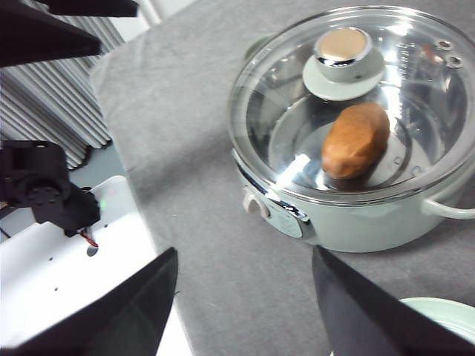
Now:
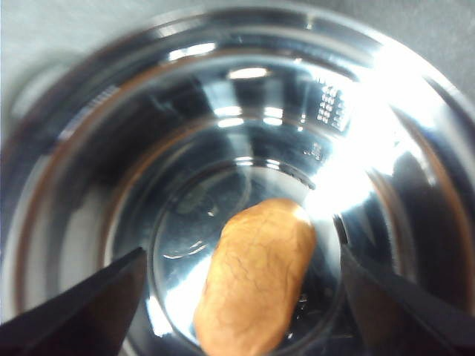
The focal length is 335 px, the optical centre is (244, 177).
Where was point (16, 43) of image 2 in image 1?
[220, 60]
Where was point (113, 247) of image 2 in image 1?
[274, 138]
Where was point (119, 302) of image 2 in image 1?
on the gripper
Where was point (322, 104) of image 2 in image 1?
[398, 61]
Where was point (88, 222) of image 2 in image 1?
[269, 117]
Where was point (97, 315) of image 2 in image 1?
on the gripper
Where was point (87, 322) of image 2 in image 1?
on the gripper
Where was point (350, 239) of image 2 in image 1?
[411, 144]
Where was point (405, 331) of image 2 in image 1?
on the gripper
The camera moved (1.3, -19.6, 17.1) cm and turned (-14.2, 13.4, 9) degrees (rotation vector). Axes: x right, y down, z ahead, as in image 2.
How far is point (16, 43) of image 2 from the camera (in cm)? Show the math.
In image 1: (220, 60)
Lens distortion: small
Without the rotation = (220, 60) rotated by (14.2, -13.4, -9) degrees = (100, -41)
Parallax in x = 100 - 16 = 84 px
Pixels from centre = 100 - 244 = -144 px
Depth = (focal length * move right - pixels from centre * move ahead) / parallax = (335 * 1.3 - (-144) * 17.1) / 84 = (435.5 - (-2462.4)) / 84 = 2897.9 / 84 = 34.5 cm
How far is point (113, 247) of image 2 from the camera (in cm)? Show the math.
In image 1: (274, 138)
Lens distortion: small
Without the rotation = (274, 138) rotated by (14.2, -13.4, -9) degrees = (181, 50)
Parallax in y = 50 - 247 = -197 px
Pixels from centre = 50 - 177 = -127 px
Depth = (focal length * move down - pixels from centre * move ahead) / parallax = (335 * (-19.6) - (-127) * 17.1) / (-197) = (-6566 - (-2171.7)) / (-197) = -4394.3 / (-197) = 22.3 cm
